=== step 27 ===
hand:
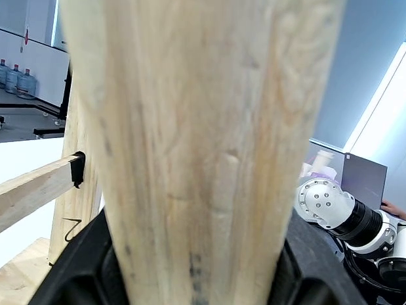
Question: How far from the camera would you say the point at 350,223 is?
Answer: 0.260 m.

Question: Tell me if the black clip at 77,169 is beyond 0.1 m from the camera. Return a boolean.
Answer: True

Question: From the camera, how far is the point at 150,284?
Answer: 0.057 m.

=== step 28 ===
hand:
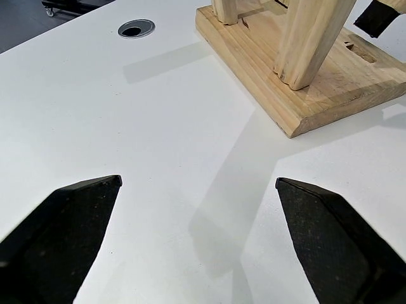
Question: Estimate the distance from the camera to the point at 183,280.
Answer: 0.133 m.

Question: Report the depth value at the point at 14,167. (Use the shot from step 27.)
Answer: 0.365 m.

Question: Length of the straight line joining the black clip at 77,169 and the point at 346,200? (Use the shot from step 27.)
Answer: 0.323 m.

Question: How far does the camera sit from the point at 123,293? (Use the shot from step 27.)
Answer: 0.059 m.

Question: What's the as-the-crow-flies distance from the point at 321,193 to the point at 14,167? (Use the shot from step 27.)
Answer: 0.517 m.

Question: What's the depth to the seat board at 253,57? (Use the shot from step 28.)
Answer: 0.211 m.

